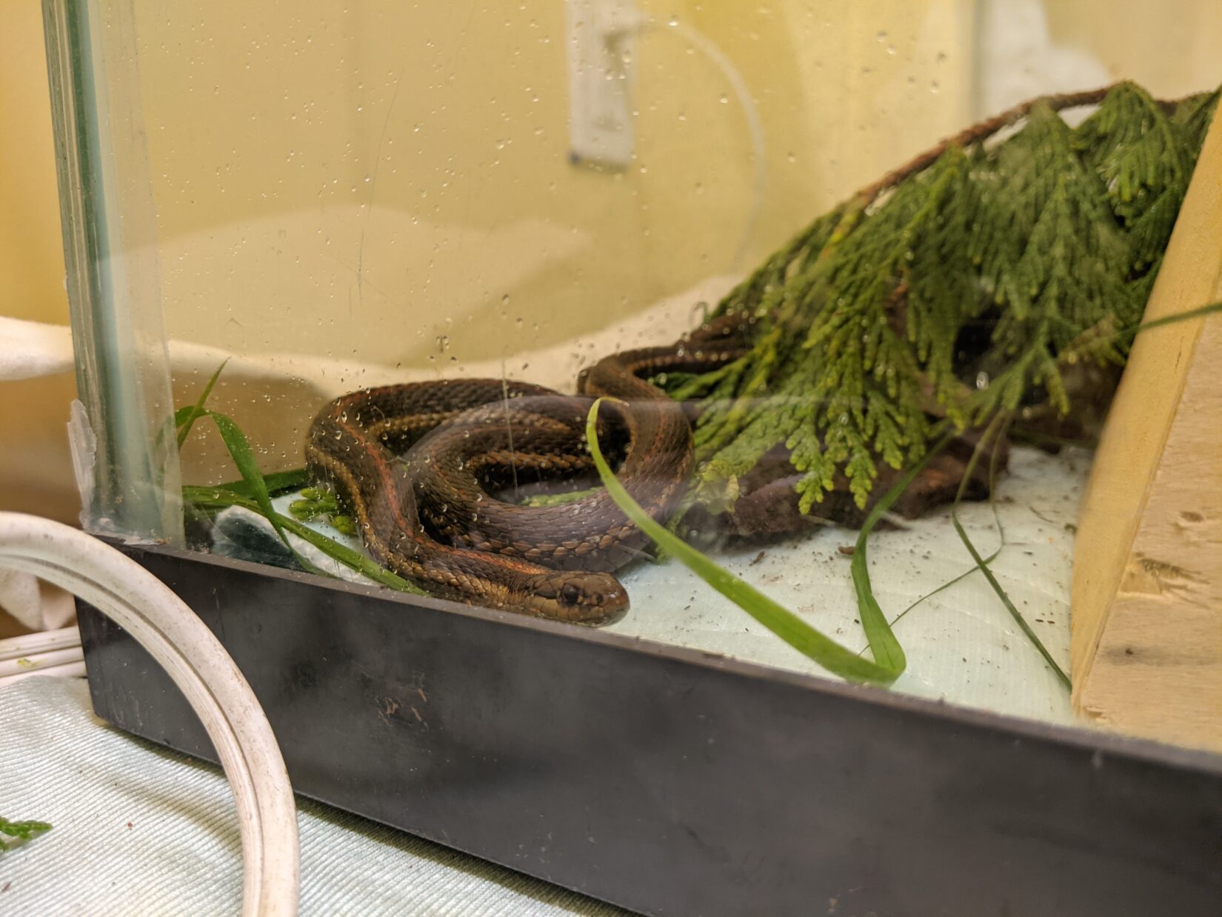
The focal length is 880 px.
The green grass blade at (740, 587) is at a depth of 0.165 meters.
